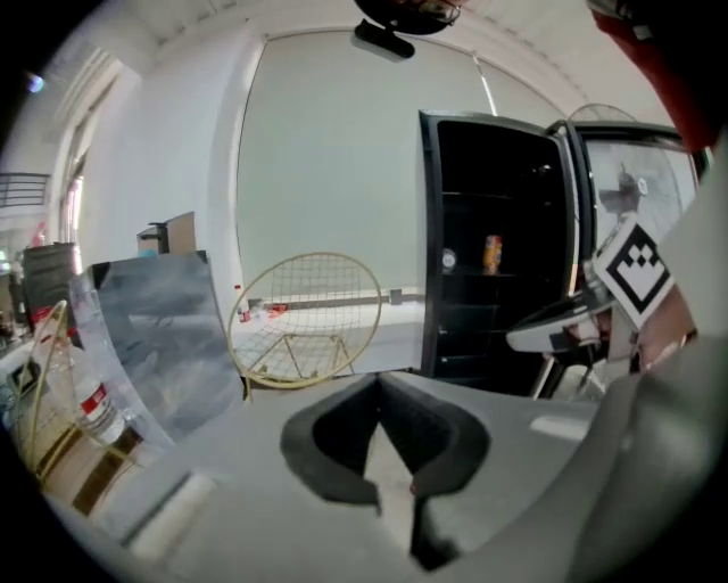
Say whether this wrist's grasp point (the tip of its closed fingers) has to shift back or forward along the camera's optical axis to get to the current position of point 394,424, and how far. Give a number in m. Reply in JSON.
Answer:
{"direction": "back", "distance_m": 0.026}

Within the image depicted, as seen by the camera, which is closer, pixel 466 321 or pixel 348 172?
pixel 466 321

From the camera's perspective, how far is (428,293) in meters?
0.36

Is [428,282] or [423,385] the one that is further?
[428,282]

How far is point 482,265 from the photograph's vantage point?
1.902ft

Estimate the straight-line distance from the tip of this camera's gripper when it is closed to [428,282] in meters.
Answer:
0.28

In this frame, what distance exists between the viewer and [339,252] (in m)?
0.93

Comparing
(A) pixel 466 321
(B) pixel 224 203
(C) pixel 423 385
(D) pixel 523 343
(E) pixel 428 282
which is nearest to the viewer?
(C) pixel 423 385

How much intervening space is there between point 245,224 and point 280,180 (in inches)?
12.65

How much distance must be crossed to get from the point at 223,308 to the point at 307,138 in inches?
39.87

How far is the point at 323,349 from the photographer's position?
0.79 metres

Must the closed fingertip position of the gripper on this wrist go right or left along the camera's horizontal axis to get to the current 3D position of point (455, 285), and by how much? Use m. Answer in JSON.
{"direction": "right", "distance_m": 0.295}

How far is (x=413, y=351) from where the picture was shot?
33.43 inches

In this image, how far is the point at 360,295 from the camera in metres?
1.00

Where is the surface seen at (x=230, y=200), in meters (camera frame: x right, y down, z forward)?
(-0.790, -0.491, 0.753)

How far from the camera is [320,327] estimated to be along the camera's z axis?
81.2 cm

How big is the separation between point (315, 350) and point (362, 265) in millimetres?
471

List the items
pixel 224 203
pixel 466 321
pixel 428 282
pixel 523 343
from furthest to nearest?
pixel 224 203 > pixel 466 321 > pixel 428 282 > pixel 523 343

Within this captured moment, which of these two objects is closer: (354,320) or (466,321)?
(466,321)

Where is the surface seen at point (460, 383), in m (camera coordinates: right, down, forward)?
(0.332, 0.354, 0.550)

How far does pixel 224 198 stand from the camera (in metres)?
0.70

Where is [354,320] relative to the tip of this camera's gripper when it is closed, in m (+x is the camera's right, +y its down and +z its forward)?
(-0.090, 0.112, 0.750)

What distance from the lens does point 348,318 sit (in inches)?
34.83

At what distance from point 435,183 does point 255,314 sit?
1.07 meters

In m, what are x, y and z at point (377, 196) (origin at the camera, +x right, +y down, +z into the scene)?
(0.036, -0.500, 0.876)

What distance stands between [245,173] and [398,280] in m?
1.11

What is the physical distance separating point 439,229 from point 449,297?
335 mm
